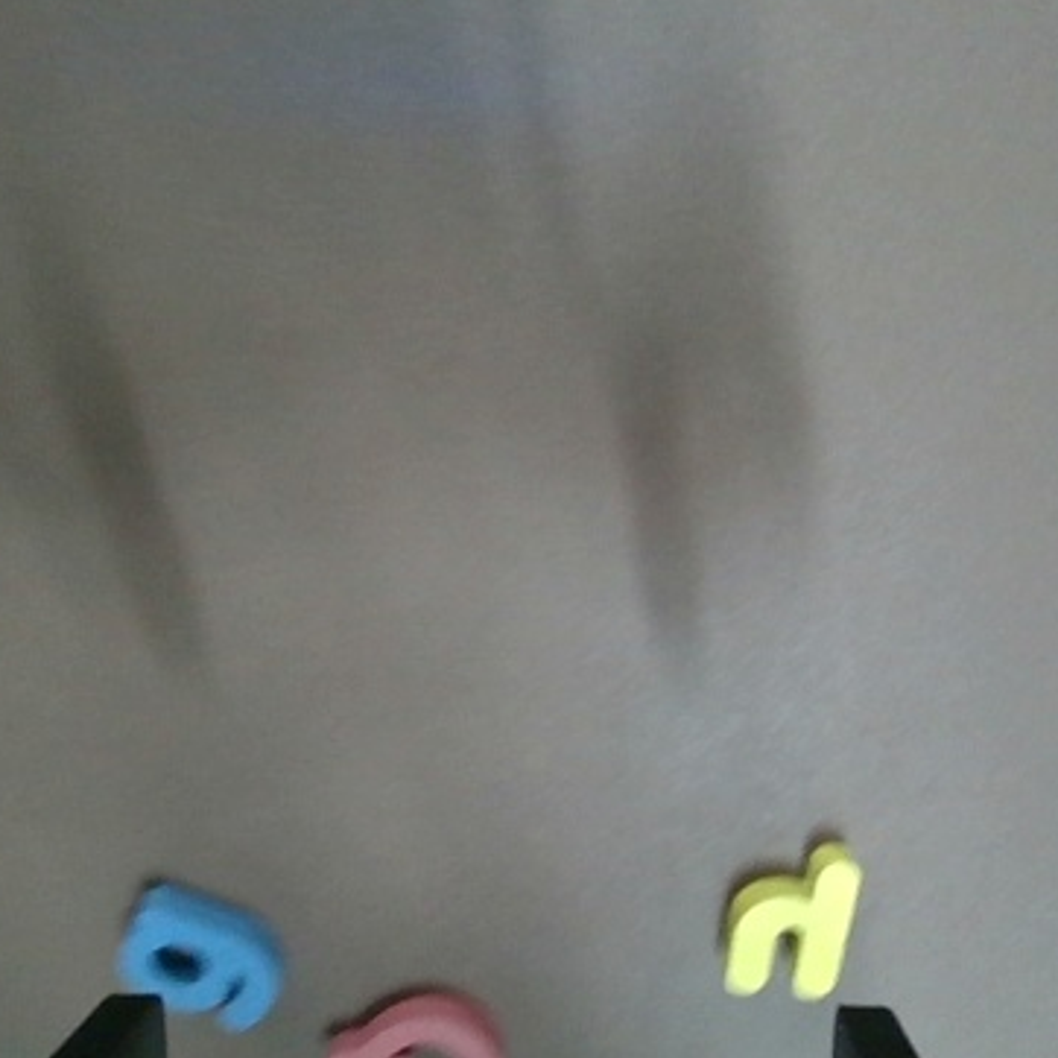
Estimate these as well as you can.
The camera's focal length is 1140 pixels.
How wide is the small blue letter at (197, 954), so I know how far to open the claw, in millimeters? 33 mm
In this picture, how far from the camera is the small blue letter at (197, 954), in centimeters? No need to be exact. 24 cm
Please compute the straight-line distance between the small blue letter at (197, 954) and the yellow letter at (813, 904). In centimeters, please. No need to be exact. 13 cm
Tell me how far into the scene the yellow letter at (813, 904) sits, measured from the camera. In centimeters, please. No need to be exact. 23 cm
